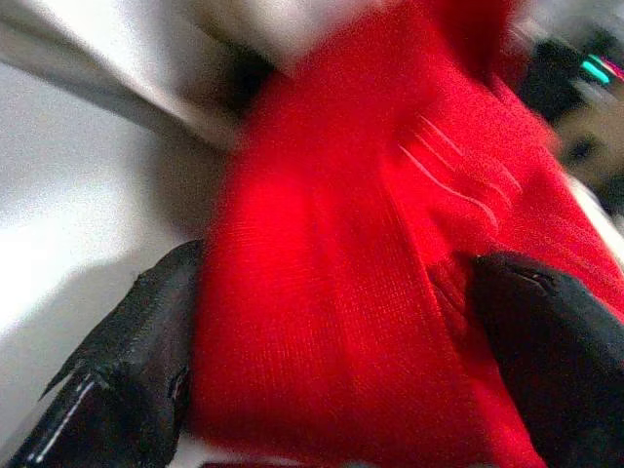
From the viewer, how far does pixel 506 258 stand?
8.9cm

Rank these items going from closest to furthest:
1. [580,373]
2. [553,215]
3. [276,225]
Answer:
1. [580,373]
2. [276,225]
3. [553,215]

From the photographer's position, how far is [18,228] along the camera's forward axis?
0.271 feet

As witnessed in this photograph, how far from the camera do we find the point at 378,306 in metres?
0.082

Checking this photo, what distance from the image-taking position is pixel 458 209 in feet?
0.367

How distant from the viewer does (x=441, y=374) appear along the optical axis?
7.5 cm

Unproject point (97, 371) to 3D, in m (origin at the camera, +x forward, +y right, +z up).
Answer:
(0.056, -0.031, -0.019)

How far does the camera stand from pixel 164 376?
0.216 feet

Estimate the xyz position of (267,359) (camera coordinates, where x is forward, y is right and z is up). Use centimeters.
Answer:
(7.3, -0.8, -2.2)

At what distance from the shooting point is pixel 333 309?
0.080 meters

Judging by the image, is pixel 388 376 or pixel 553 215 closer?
pixel 388 376

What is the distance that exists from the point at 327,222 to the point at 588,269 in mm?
87

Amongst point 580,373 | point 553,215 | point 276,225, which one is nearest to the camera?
point 580,373

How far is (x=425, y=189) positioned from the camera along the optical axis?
0.110m

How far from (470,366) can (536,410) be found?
16mm

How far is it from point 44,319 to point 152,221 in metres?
0.033

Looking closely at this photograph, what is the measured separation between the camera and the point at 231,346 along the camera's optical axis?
0.241ft

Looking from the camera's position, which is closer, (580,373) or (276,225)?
(580,373)

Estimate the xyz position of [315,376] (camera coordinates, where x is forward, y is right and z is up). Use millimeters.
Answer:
(73, 0, -26)

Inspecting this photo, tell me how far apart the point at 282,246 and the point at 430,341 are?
3.7 centimetres

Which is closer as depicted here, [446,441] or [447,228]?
[446,441]

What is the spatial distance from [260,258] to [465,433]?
51 mm
